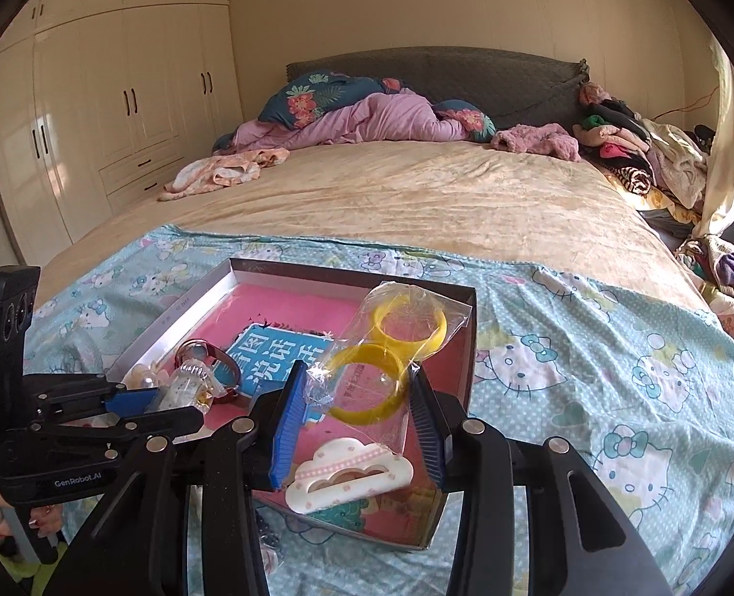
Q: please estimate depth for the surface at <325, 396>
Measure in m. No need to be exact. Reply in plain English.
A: Along the camera's viewing axis, the surface at <325, 396> is 0.11 m out.
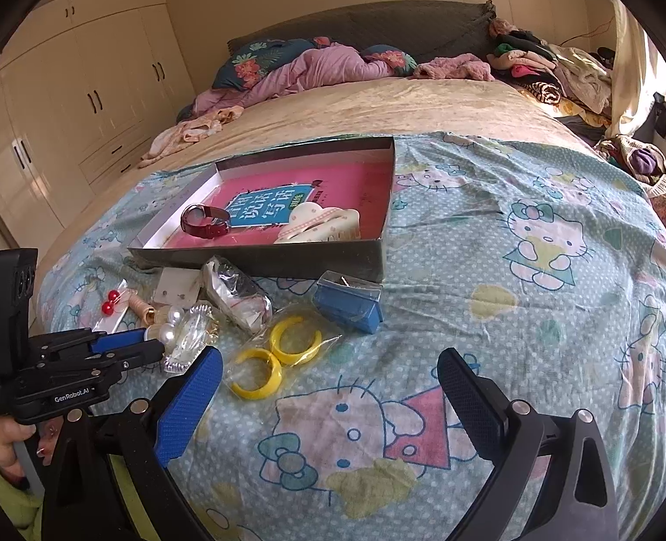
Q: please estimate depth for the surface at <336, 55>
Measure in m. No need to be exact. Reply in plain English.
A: Along the camera's viewing axis, the surface at <336, 55> is 1.11 m out.
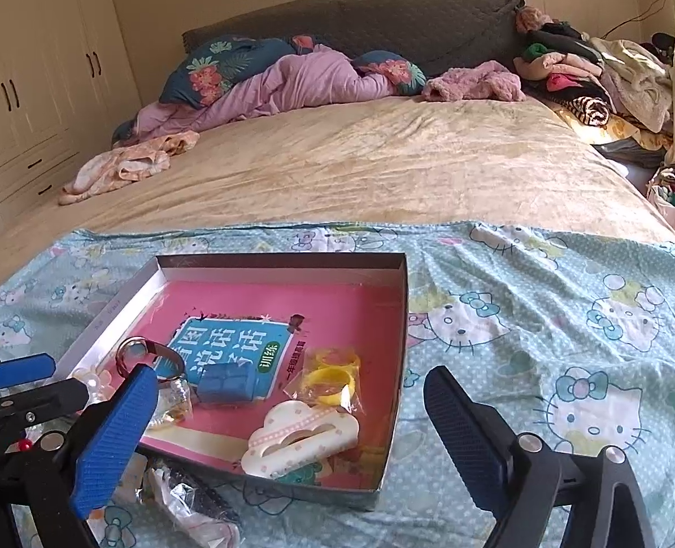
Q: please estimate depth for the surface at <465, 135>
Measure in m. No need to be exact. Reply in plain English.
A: Along the camera's viewing axis, the surface at <465, 135> is 0.78 m out.
